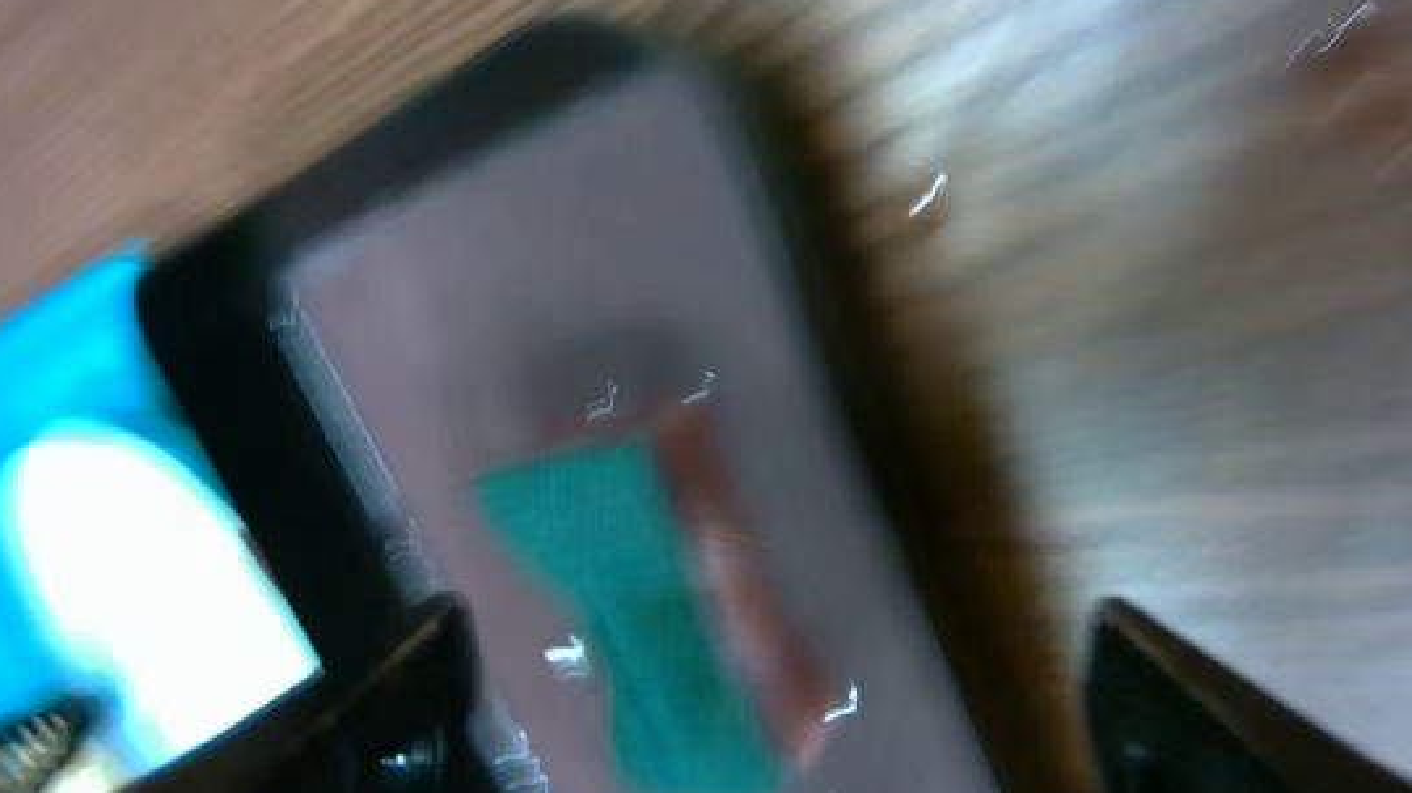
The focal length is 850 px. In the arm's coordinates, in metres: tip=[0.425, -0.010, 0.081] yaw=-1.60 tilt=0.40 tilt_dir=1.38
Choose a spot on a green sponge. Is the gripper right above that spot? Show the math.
Green sponge: at (577, 506)
Going straight down, the gripper lands at: (946, 363)
Error right in the picture: about -0.084 m
Error up in the picture: about -0.045 m
Picture right, in the arm's axes = (cos(yaw), sin(yaw)) = (cos(-1.60), sin(-1.60)) = (-0.029, -1.000)
Picture up, in the arm's axes = (-sin(yaw), cos(yaw)) = (1.000, -0.029)
Move = error right * picture right + error up * picture up = -0.084 * (-0.029, -1.000) + (-0.045) * (1.000, -0.029) = (-0.043, 0.085) m
Goal = tip + move = (0.425, -0.010) + (-0.043, 0.085) = (0.382, 0.075) m
Distance to move = sqrt((-0.043)^2 + 0.085^2) = 0.095 m
Lined up (within 0.02 m)? 0.095 >= 0.02, so no
